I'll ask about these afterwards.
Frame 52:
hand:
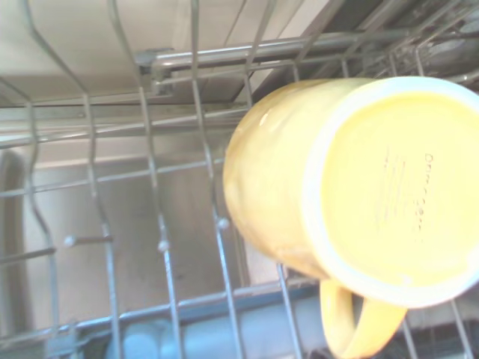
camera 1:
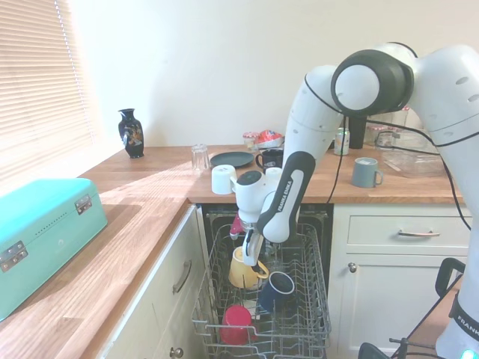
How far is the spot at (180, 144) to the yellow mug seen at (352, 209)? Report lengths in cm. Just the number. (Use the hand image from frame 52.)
41.4
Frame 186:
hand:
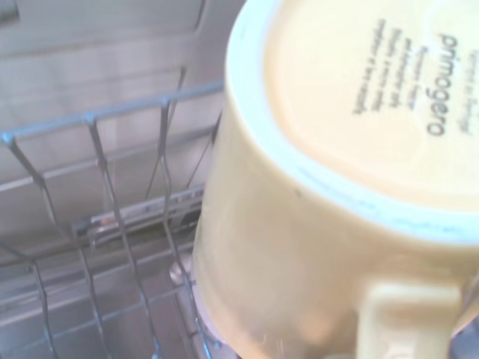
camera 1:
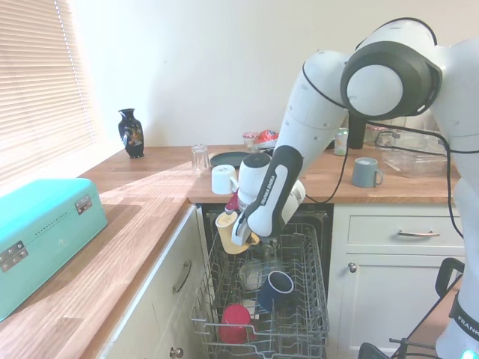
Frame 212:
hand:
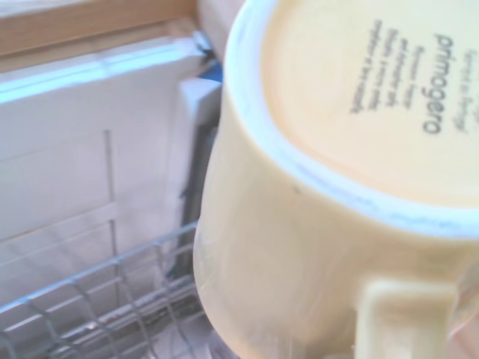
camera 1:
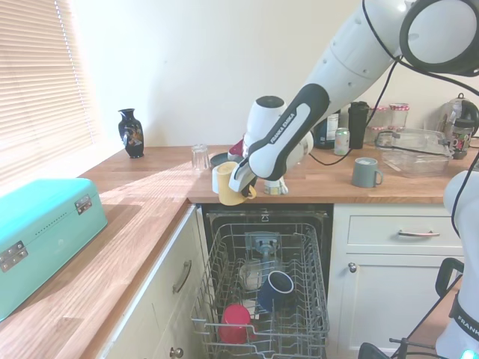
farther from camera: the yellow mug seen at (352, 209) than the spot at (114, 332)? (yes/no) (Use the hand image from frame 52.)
No
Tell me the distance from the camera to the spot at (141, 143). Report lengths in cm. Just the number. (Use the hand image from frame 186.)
44.4
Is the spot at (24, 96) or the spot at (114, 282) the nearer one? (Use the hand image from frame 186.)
spot at (24, 96)
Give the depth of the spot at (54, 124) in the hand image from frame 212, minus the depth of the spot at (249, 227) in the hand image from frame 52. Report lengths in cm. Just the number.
8.0
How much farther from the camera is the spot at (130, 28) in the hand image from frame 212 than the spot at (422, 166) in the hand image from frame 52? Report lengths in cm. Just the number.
13.8
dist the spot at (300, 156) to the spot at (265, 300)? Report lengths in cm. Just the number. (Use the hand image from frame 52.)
14.0
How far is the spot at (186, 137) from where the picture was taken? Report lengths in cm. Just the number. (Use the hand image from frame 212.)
35.8
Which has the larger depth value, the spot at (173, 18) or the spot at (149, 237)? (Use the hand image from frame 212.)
spot at (149, 237)
